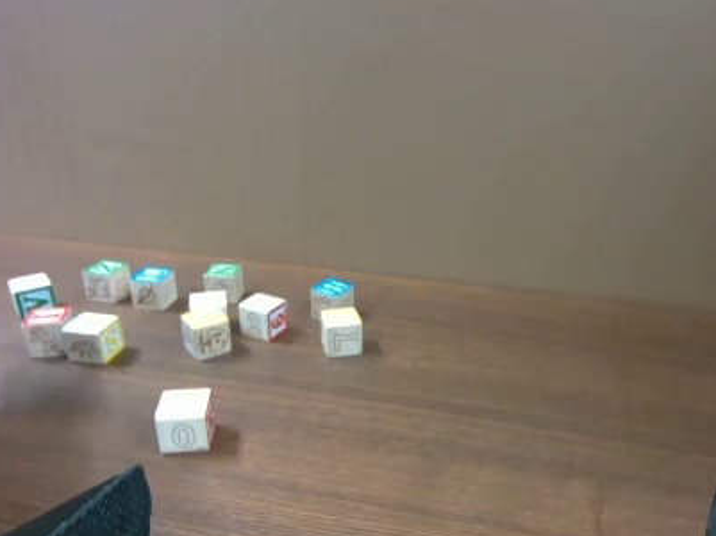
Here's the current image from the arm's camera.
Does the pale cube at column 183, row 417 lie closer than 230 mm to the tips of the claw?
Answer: no
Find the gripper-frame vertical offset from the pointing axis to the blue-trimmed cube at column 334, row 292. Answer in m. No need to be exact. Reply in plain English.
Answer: The gripper's vertical error to the blue-trimmed cube at column 334, row 292, expressed in its own frame, is 0.15 m down.
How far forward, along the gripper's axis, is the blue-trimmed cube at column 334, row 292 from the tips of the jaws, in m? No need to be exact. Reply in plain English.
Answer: The approach depth from the fingertips to the blue-trimmed cube at column 334, row 292 is about 0.41 m.
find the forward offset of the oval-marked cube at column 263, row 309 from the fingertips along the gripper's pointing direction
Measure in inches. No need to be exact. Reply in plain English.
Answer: For the fingertips to be even with the oval-marked cube at column 263, row 309, the arm must advance 15 in.
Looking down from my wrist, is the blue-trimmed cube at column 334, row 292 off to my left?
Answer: yes
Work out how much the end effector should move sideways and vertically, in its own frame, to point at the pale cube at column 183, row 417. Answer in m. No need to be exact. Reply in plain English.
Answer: To center the pale cube at column 183, row 417 on the tool axis, the gripper moves 0.16 m left and 0.15 m down.
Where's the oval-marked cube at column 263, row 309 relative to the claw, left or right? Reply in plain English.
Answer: In the photo, the oval-marked cube at column 263, row 309 is found to the left of the gripper.
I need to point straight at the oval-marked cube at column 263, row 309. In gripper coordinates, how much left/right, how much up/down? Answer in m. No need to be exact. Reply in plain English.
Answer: To line the gripper up with the oval-marked cube at column 263, row 309 in its own frame, it should move 0.15 m left and 0.15 m down.
